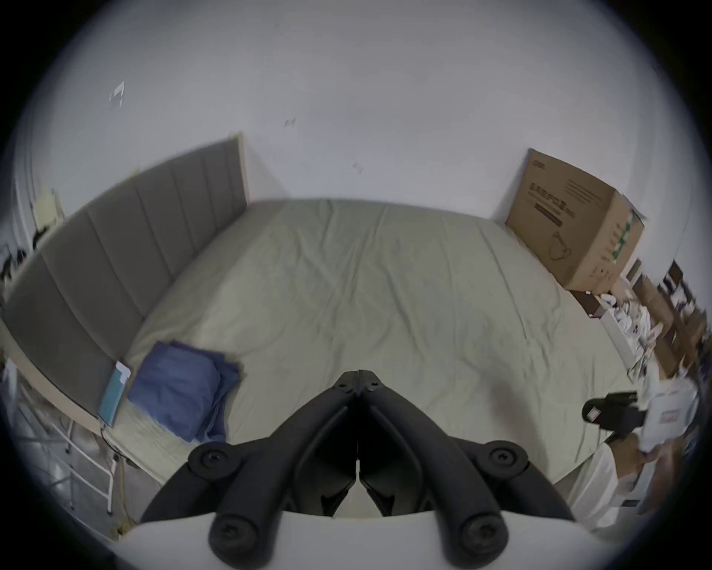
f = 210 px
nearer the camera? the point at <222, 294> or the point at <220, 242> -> the point at <222, 294>
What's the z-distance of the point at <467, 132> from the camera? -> ~29.6 inches
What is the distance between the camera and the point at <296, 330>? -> ~16.8 inches
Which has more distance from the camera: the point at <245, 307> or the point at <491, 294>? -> the point at <491, 294>
